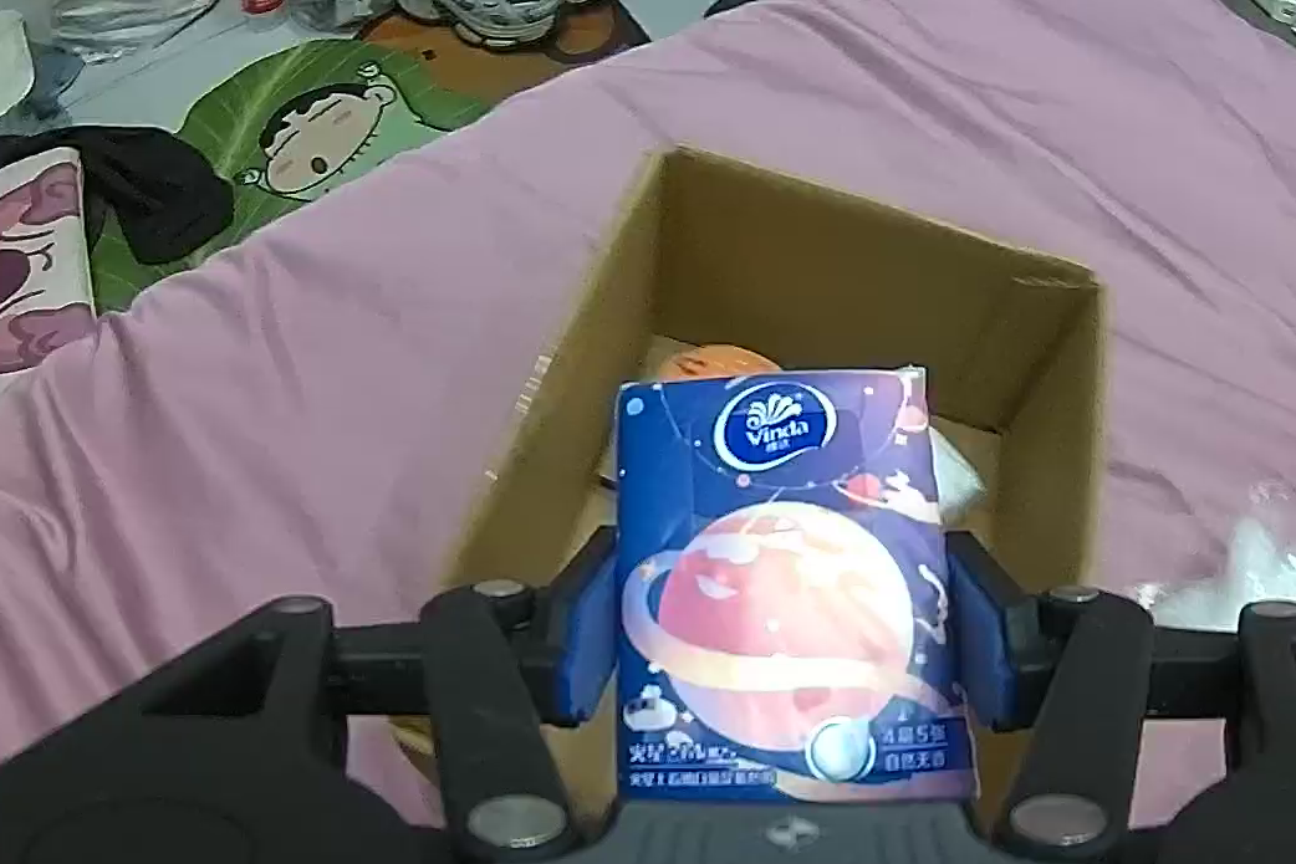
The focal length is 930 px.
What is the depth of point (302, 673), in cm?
7.4
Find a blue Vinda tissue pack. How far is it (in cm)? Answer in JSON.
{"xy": [781, 535], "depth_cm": 12.3}
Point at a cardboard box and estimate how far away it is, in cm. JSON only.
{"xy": [719, 249], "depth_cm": 32.1}
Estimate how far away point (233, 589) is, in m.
0.263
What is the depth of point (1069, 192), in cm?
45.3
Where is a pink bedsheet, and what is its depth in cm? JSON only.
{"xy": [290, 418], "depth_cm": 30.7}
